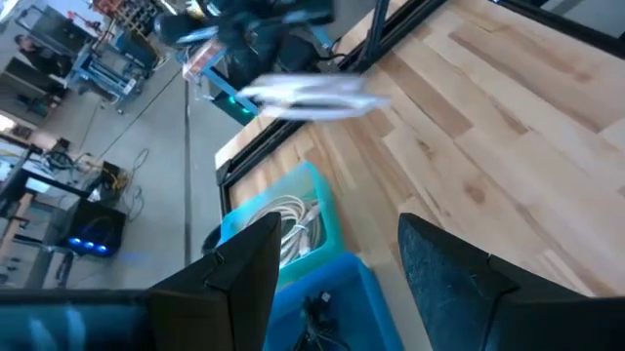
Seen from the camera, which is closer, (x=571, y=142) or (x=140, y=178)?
(x=571, y=142)

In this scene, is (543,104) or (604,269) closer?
(604,269)

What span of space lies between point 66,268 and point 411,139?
12.597 ft

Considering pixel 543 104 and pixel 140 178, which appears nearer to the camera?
pixel 543 104

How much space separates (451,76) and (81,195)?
4377mm

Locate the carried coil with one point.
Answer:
(311, 93)

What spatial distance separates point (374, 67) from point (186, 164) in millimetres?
2844

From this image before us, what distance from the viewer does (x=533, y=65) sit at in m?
0.50

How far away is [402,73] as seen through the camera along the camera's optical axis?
0.68m

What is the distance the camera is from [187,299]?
44 mm

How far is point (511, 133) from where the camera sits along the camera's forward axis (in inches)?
18.75

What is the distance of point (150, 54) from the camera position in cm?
521.1

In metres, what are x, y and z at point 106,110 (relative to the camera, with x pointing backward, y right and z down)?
(-5.493, -3.649, -1.188)

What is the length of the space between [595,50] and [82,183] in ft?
16.66

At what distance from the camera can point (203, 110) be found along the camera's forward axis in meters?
3.59

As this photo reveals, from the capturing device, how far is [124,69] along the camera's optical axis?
5155mm

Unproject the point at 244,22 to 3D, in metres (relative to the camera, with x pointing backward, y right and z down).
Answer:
(-0.339, -0.076, -0.168)

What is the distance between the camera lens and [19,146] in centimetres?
376.2
